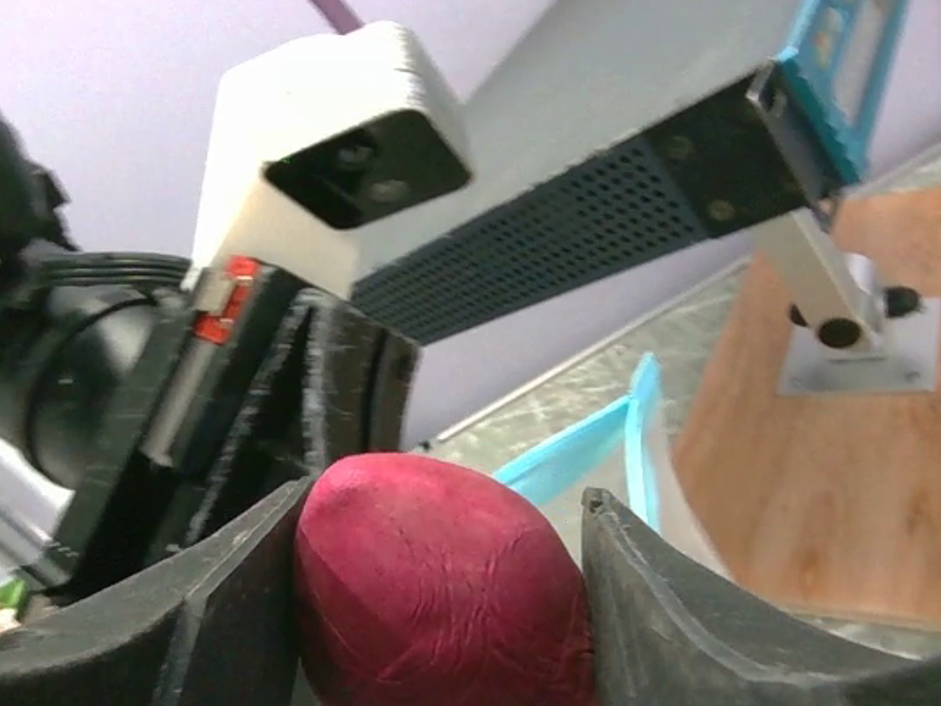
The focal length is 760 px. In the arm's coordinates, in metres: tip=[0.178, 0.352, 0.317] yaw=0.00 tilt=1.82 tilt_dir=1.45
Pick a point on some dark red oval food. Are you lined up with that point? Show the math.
Dark red oval food: at (446, 631)
Going straight down, the gripper lands: below the picture
Error right in the picture: about 0.003 m
Error up in the picture: about -0.035 m, after correcting for the viewing angle (in raw pixels, the point is above the landing spot)
Picture right, in the arm's axes = (cos(yaw), sin(yaw)) = (cos(0.00), sin(0.00)) = (1.000, 0.000)
Picture up, in the arm's axes = (-sin(yaw), cos(yaw)) = (0.000, 1.000)
Move = error right * picture right + error up * picture up = 0.003 * (1.000, 0.000) + (-0.035) * (0.000, 1.000) = (0.003, -0.035) m
New position = tip + move = (0.178, 0.352) + (0.003, -0.035) = (0.181, 0.317) m
Length of the move = sqrt(0.003^2 + (-0.035)^2) = 0.035 m
Lined up (within 0.02 m)? 0.035 >= 0.02, so no
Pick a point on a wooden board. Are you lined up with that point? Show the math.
Wooden board: at (878, 429)
Going straight down, the gripper lands: below the picture
Error right in the picture: about 0.157 m
Error up in the picture: about 0.284 m
Picture right, in the arm's axes = (cos(yaw), sin(yaw)) = (cos(0.00), sin(0.00)) = (1.000, 0.000)
Picture up, in the arm's axes = (-sin(yaw), cos(yaw)) = (0.000, 1.000)
Move = error right * picture right + error up * picture up = 0.157 * (1.000, 0.000) + 0.284 * (0.000, 1.000) = (0.157, 0.284) m
New position = tip + move = (0.178, 0.352) + (0.157, 0.284) = (0.335, 0.636) m
Length of the move = sqrt(0.157^2 + 0.284^2) = 0.325 m
Lined up (within 0.02 m)? 0.325 >= 0.02, so no
